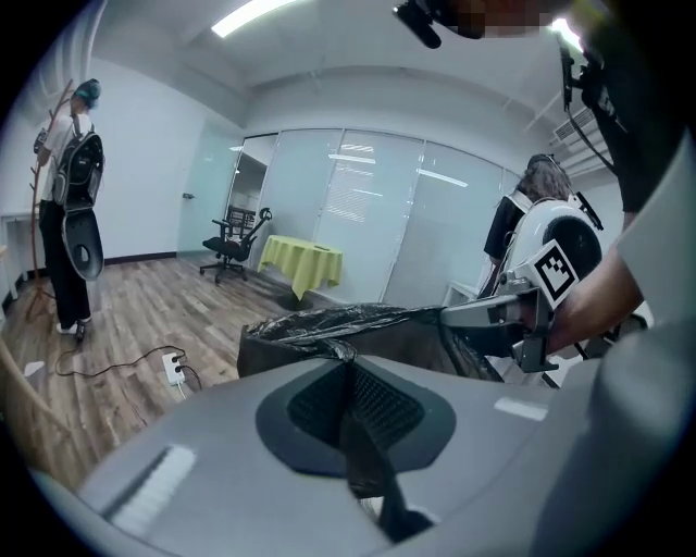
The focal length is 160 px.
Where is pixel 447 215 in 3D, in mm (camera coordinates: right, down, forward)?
(1236, -732, 1752)

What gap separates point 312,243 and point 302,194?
92.2cm

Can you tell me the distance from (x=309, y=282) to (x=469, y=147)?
257.4 cm

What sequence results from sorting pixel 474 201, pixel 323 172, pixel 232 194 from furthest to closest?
pixel 232 194, pixel 323 172, pixel 474 201

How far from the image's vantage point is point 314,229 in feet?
7.346

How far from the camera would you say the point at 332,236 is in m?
2.190

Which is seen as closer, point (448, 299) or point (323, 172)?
point (448, 299)

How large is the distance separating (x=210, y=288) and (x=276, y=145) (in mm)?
2452

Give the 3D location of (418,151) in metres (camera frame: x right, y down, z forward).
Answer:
(0.918, -1.588, 1.701)

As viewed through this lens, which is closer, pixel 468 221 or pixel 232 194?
pixel 468 221

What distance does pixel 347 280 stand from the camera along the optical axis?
2.226 metres

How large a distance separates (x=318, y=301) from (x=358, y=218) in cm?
121.6

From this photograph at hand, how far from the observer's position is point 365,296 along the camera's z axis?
2.190m

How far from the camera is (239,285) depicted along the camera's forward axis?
6.329ft

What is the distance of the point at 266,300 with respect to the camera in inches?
70.11

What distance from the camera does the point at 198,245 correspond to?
2.346 metres

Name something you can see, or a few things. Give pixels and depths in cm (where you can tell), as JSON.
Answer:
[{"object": "yellow-draped table", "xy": [306, 264], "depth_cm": 142.9}, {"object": "black film", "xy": [338, 327]}, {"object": "office chair", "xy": [234, 245], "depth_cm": 192.7}]

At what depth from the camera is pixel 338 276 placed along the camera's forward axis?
1745 millimetres
